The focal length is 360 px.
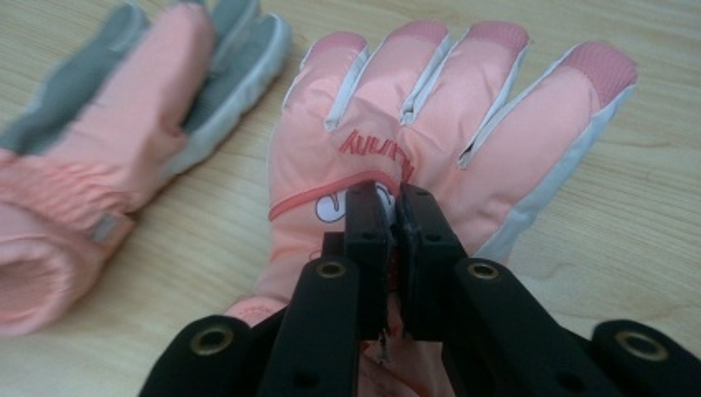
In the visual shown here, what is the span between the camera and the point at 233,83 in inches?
7.56

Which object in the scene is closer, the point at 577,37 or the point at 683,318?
the point at 683,318

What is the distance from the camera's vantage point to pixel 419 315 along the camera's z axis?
7.9 cm

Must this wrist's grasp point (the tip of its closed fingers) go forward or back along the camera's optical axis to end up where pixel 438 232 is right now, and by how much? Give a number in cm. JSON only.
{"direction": "back", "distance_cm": 3.3}

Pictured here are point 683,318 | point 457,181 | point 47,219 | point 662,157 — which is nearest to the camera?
point 457,181

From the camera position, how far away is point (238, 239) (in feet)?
0.588

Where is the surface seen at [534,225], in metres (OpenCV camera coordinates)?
(0.096, 0.014, 0.186)

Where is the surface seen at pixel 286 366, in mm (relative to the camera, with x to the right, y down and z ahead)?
(-9, 23, 49)

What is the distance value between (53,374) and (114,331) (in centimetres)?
2.6

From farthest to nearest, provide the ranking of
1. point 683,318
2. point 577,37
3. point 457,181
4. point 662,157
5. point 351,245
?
point 577,37 > point 662,157 > point 683,318 > point 457,181 > point 351,245

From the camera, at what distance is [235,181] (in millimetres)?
194

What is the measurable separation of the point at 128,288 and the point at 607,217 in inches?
9.59

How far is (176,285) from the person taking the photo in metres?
0.168

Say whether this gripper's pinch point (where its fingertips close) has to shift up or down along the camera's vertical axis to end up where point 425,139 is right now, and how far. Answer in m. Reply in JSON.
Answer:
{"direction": "up", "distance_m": 0.026}

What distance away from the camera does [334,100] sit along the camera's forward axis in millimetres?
127

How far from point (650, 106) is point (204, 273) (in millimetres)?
280

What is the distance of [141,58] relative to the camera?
16.5cm

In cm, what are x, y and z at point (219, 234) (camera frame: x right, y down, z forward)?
(-6.6, 1.8, 18.0)

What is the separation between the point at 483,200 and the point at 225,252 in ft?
0.406

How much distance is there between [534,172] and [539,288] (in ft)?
0.304

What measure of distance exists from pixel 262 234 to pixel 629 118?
0.230 metres

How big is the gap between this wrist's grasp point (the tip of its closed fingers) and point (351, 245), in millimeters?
37

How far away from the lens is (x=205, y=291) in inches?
6.59

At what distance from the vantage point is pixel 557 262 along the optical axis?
17.8cm

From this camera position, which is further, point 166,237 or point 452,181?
point 166,237

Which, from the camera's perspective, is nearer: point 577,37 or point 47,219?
point 47,219

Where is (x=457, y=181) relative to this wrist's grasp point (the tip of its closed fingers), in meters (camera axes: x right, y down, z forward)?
(0.026, -0.012, 0.004)
